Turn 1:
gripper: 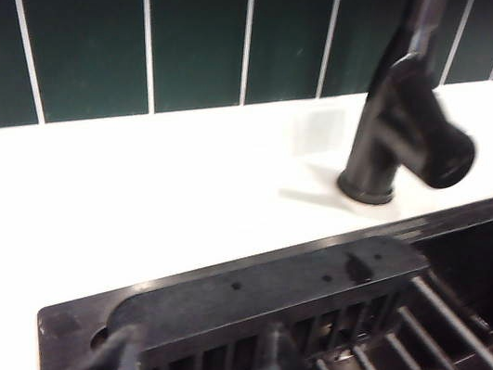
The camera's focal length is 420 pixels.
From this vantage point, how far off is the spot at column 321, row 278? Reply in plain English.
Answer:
271 millimetres.
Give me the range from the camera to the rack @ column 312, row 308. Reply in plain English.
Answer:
It's about 262 millimetres away.
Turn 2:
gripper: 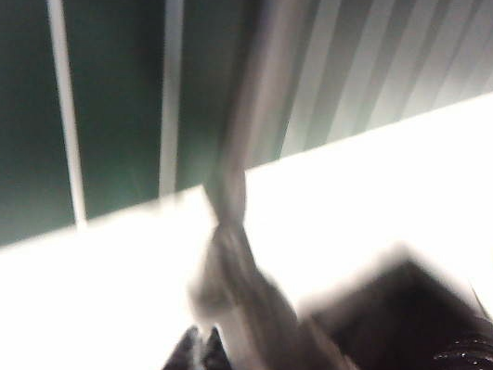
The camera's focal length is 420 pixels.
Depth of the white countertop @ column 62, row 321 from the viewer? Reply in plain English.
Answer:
Approximately 366 millimetres.
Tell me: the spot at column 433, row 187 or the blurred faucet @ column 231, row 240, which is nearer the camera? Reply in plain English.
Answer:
Pretty sure it's the blurred faucet @ column 231, row 240.
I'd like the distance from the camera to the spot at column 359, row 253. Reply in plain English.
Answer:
490 millimetres from the camera.
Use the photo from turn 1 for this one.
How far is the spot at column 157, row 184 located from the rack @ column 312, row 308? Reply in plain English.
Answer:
Best guess: 162 millimetres.
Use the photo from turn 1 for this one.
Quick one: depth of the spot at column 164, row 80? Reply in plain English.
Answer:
314 millimetres.
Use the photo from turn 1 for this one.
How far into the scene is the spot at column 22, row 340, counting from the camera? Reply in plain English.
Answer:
I'd say 222 millimetres.
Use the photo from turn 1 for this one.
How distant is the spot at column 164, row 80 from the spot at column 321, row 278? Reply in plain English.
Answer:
Somewhere around 182 millimetres.
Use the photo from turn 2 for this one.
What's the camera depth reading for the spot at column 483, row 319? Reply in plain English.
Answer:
The depth is 435 millimetres.
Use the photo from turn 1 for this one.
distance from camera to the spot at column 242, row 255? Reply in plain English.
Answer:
Estimated at 291 millimetres.
